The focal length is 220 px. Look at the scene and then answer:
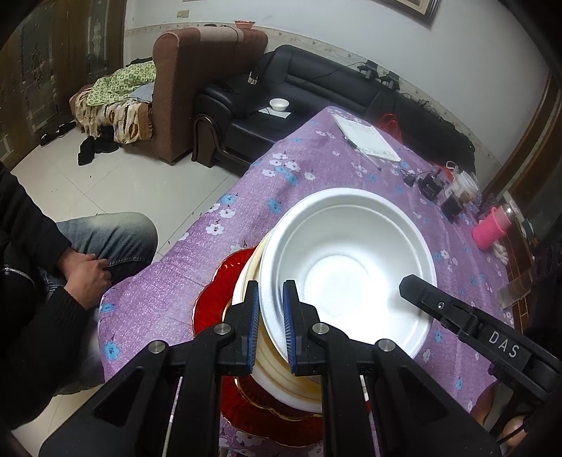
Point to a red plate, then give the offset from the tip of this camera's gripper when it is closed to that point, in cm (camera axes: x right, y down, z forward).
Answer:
[211,292], offset (-5.0, 1.8, 4.5)

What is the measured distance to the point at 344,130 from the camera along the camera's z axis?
0.54m

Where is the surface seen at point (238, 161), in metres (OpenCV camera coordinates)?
(-0.199, -0.430, 1.285)

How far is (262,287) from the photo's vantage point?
11.3cm

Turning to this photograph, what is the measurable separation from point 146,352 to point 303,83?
1653 millimetres

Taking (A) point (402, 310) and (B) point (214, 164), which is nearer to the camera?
(A) point (402, 310)

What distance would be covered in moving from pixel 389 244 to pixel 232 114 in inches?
47.90

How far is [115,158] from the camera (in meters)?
1.31

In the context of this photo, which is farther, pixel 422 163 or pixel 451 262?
pixel 422 163

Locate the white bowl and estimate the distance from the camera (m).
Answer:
[346,267], 0.162 m

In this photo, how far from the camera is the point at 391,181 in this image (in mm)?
457

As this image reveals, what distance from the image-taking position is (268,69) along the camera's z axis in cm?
126.7

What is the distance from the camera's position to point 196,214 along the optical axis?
1.21m

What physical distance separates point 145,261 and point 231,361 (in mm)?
488

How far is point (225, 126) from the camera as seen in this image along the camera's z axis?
1.17 m

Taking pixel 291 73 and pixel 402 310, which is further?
pixel 291 73

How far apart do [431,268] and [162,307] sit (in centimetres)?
24.0

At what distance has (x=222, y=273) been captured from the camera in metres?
0.19

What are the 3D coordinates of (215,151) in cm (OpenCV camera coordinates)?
(-36.4, -52.6, 134.6)
